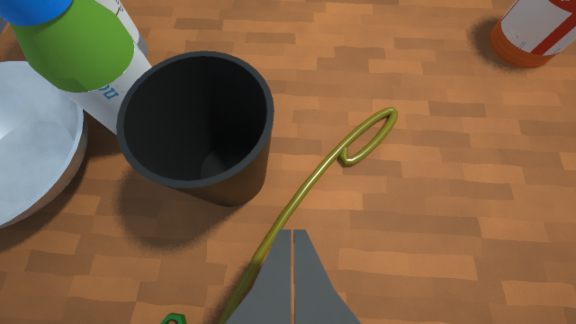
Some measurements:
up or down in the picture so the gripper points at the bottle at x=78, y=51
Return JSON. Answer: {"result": "up"}
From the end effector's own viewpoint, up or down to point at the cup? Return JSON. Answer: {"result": "up"}
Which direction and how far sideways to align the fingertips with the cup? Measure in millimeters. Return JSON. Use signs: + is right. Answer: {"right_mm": -57}
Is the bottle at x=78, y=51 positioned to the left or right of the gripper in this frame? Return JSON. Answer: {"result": "left"}
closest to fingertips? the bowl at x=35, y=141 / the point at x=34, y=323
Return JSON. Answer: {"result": "point at x=34, y=323"}
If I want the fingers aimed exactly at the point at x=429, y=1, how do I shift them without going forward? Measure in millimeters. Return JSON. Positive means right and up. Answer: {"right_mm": 123, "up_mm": 125}
